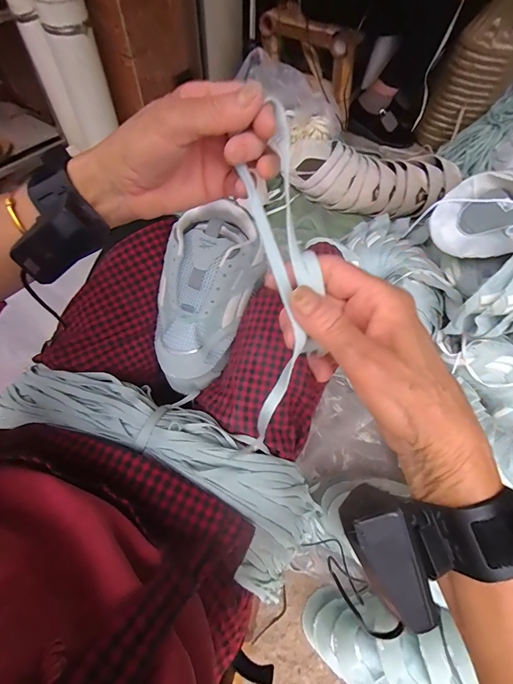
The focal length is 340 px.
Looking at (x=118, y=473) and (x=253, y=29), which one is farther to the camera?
(x=253, y=29)

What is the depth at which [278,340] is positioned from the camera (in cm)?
37.5

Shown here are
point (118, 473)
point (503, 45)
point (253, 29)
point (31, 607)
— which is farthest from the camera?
point (253, 29)

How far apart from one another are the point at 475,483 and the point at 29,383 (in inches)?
17.19

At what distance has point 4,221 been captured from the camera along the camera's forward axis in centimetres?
25.7

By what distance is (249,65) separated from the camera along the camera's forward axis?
1000 millimetres

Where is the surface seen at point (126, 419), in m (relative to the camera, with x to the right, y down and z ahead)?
(-0.134, 0.080, 0.346)

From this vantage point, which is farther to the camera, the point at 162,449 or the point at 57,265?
the point at 162,449

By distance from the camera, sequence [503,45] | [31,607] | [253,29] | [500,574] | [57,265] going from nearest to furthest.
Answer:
1. [500,574]
2. [31,607]
3. [57,265]
4. [503,45]
5. [253,29]

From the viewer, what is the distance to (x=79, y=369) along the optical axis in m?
0.399

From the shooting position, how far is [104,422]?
34.7cm

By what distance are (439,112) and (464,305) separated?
2.521 ft

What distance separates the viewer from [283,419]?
36.7 cm

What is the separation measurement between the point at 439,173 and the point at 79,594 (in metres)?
1.047

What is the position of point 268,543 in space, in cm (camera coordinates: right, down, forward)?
(1.3, 20.9, 34.9)

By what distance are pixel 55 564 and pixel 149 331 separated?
27.8cm

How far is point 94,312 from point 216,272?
16.0 centimetres

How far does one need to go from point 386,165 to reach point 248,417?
842 mm

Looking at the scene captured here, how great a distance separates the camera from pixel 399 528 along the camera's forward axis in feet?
0.553

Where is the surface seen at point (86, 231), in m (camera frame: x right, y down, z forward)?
(-0.109, -0.071, 0.215)

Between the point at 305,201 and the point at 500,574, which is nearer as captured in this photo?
the point at 500,574

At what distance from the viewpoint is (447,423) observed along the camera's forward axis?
166mm

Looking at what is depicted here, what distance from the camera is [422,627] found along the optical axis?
0.575 feet
